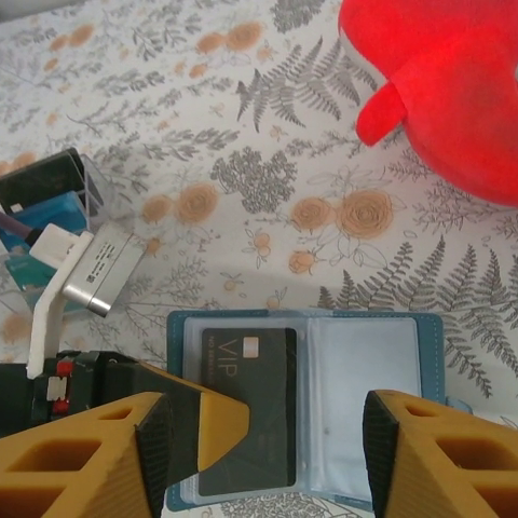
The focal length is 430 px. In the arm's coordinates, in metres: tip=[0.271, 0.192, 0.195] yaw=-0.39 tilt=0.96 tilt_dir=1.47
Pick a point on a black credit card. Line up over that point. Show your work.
Black credit card: pixel (273, 416)
Spot straight below the gripper: (388, 441)
Gap right in the image ≈ -0.053 m
Gap up in the image ≈ 0.013 m
Image right, in the arm's axes = (cos(yaw), sin(yaw)) = (cos(-0.39), sin(-0.39)) = (0.925, -0.380)
Image up, in the arm's axes = (-sin(yaw), cos(yaw)) = (0.380, 0.925)
Move = gap right × image right + gap up × image up = -0.053 × (0.925, -0.380) + 0.013 × (0.380, 0.925) = (-0.044, 0.032) m
Goal = tip + move = (0.271, 0.192) + (-0.044, 0.032) = (0.227, 0.224) m
Distance to move = √((-0.044)² + 0.032²) = 0.054 m
Lined up before the move (within 0.02 m)? 0.054 ≥ 0.02, so no
